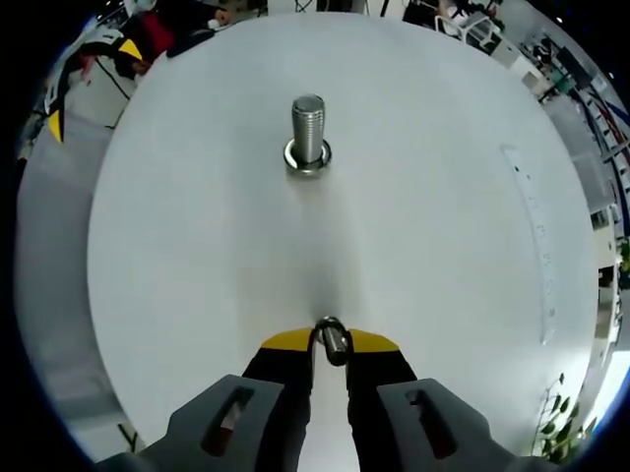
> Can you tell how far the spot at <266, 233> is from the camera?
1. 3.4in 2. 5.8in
2
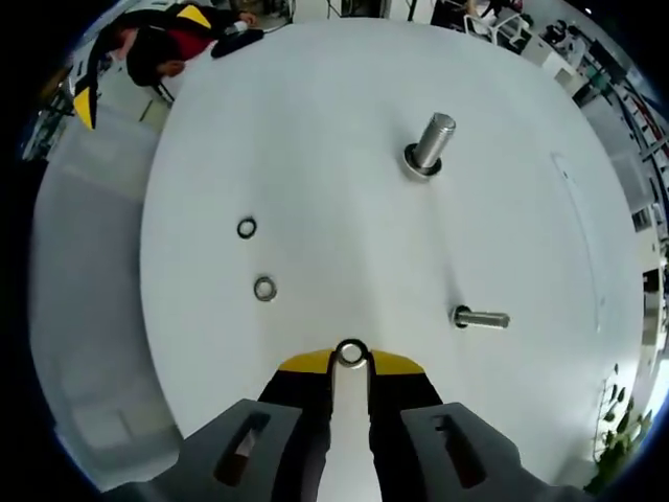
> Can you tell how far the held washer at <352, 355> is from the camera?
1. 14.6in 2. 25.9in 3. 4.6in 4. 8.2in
3
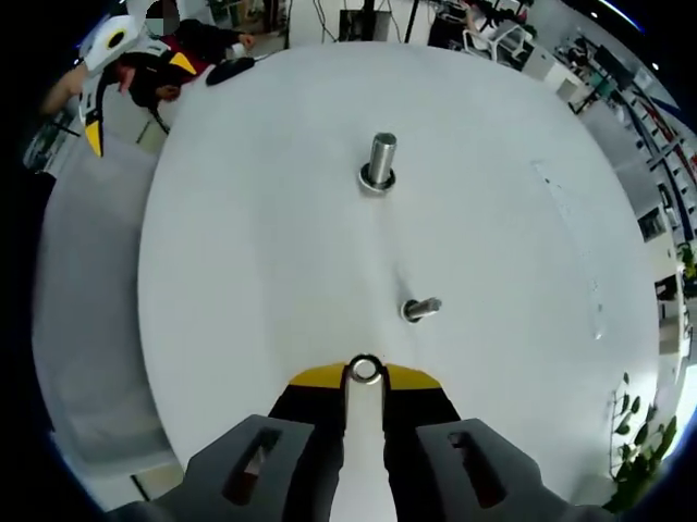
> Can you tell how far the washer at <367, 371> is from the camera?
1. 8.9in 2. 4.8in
2
